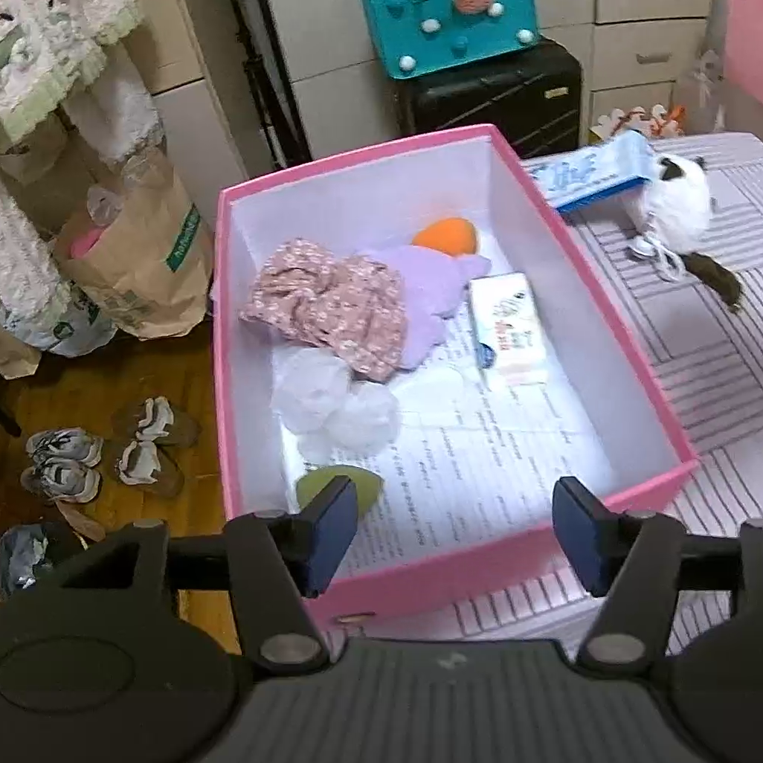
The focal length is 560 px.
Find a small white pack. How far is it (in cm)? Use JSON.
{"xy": [511, 328], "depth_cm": 37.5}
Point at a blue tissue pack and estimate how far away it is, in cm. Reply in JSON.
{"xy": [600, 175], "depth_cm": 41.8}
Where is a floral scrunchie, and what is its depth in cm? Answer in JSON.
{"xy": [332, 306], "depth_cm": 33.2}
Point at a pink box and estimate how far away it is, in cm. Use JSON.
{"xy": [362, 157], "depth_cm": 37.3}
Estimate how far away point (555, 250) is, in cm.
32.6
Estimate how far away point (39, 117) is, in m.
0.599
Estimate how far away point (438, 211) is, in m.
0.425
